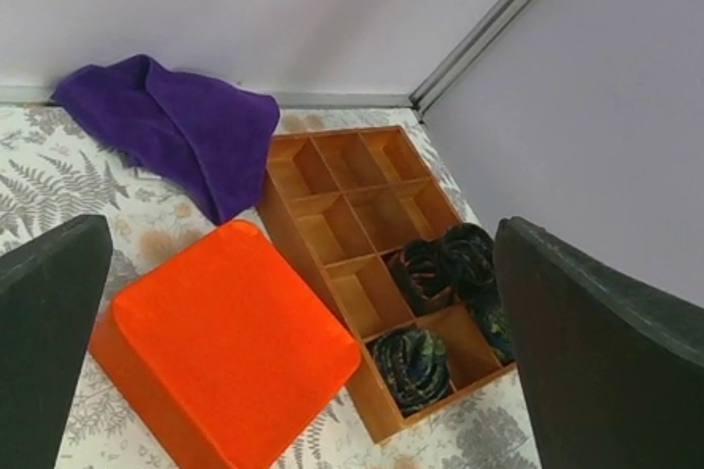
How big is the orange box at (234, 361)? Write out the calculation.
True span ≈ 18.3 cm
Opposite edges: (158, 267), (295, 438)
Apparent span = sqrt((295 - 158)^2 + (438 - 267)^2) = 219 px
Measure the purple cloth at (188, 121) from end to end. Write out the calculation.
True span ≈ 21.0 cm
Opposite edges: (110, 66), (263, 174)
Apparent span = sqrt((263 - 110)^2 + (174 - 66)^2) = 187 px
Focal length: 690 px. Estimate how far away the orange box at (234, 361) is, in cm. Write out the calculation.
Depth = focal length * true span / apparent span = 690 * 18.3 / 219 = 57.7 cm
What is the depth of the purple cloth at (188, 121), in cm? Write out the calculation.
Depth = focal length * true span / apparent span = 690 * 21.0 / 187 = 77.5 cm
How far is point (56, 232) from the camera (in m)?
0.128
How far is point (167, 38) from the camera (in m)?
0.773
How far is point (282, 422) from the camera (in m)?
0.561
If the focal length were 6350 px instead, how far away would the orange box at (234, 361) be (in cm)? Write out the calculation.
Depth = focal length * true span / apparent span = 6350 * 18.3 / 219 = 530.6 cm
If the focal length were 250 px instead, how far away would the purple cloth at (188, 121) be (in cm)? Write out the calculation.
Depth = focal length * true span / apparent span = 250 * 21.0 / 187 = 28.1 cm
